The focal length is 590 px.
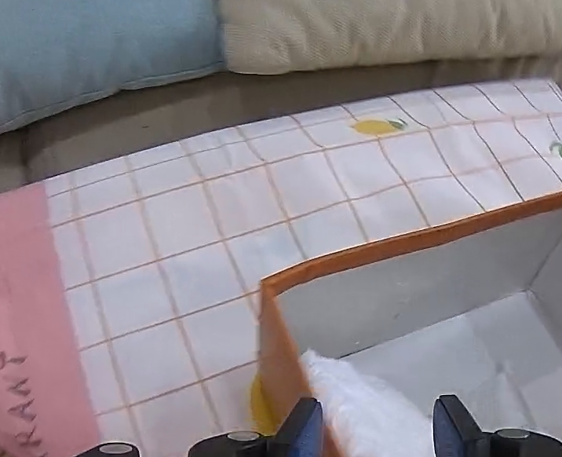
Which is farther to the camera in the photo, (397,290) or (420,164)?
(420,164)

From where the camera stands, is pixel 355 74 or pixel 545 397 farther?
pixel 355 74

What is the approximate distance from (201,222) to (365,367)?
158 mm

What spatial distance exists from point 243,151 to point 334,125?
86 millimetres

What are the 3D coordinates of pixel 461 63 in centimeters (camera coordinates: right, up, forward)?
(18.3, 17.5, 57.5)

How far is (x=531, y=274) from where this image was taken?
384 millimetres

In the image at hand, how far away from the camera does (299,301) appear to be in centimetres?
28.1

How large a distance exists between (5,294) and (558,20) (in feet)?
1.897

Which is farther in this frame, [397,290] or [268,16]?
[268,16]

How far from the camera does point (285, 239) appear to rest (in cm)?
42.1

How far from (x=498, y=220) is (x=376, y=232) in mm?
134

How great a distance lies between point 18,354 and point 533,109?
512 mm

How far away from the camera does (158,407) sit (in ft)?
1.118

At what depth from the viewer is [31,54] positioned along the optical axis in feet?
1.419

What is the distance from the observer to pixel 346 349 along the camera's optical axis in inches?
13.85

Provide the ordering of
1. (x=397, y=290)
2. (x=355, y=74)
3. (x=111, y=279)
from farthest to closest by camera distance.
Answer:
(x=355, y=74)
(x=111, y=279)
(x=397, y=290)

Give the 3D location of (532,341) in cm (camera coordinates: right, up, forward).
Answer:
(17.4, -7.8, 37.5)

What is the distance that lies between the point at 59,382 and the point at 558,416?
0.326m

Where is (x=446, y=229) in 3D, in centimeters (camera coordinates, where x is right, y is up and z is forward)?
(8.3, 0.0, 28.6)

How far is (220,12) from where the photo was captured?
0.487 meters

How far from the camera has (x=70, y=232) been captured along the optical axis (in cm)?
41.4

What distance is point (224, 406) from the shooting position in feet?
1.127

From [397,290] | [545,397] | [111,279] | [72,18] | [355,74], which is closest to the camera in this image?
[397,290]
